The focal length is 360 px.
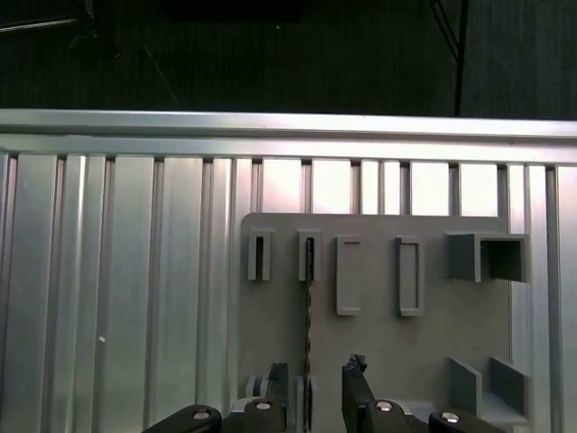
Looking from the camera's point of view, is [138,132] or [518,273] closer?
[518,273]

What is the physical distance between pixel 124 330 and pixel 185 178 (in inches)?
5.08

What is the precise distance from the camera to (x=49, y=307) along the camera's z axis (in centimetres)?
27.9

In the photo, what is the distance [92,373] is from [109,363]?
0.62 inches

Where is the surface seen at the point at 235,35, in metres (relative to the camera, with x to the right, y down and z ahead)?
(-0.162, -0.585, 1.118)

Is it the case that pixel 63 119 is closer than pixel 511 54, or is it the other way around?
pixel 63 119

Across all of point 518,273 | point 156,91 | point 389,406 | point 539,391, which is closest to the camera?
point 389,406

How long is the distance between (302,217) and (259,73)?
0.953 m

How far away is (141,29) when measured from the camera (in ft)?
3.667

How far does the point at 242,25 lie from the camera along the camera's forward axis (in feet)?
3.677

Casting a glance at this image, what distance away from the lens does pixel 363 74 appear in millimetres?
1112

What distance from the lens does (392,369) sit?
272 mm

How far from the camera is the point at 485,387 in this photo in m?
0.267

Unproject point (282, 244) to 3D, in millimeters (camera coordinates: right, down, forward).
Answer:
(-3, 18, 276)

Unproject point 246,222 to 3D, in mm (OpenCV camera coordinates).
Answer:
(-31, 1, 278)

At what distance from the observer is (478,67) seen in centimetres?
112.2

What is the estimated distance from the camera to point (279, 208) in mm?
285

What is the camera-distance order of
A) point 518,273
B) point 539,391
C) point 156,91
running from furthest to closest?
point 156,91 → point 539,391 → point 518,273

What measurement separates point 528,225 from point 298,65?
3.193ft

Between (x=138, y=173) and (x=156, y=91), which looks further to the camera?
(x=156, y=91)

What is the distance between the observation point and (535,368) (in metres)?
0.279

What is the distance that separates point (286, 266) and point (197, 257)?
71 mm

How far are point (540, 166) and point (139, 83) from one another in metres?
1.123
